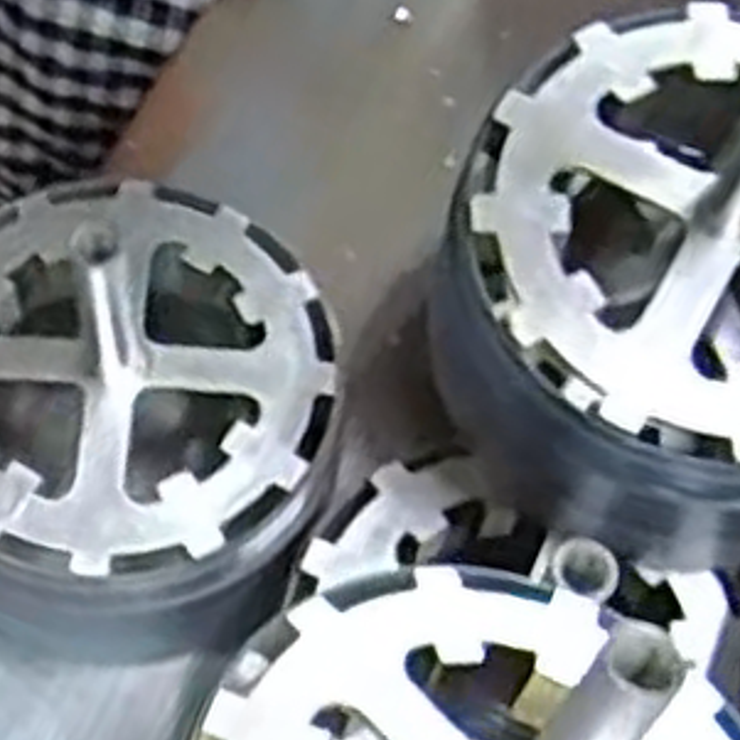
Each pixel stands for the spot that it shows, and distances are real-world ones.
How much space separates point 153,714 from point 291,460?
0.319 ft

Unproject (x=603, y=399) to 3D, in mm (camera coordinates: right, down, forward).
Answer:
(55, 7, 357)

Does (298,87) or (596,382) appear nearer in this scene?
(596,382)

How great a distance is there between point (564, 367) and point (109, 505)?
13.5cm

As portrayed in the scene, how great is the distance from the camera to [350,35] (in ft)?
1.95

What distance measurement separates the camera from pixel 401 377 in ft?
1.71

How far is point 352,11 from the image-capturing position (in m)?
0.60

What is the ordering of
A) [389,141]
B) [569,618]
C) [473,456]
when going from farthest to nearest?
[389,141], [473,456], [569,618]

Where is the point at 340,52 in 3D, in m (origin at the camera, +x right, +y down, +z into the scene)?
(-0.012, -0.124, 0.592)

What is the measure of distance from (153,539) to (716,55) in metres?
0.20

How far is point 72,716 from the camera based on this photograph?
45.7 centimetres

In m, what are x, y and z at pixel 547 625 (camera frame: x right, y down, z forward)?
(0.038, 0.056, 0.329)

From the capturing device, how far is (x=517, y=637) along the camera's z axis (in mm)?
324

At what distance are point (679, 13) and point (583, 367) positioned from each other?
0.340ft

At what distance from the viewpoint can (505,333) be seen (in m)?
0.36

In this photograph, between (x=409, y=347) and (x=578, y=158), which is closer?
(x=578, y=158)

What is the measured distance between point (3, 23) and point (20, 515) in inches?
10.72

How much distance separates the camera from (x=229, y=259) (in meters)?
0.46

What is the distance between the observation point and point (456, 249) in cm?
37.6

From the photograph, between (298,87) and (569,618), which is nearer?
(569,618)

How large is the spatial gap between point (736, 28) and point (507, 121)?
6.5 centimetres

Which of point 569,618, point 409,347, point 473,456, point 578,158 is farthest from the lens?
point 409,347

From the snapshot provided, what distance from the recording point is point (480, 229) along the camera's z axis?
37.5 cm
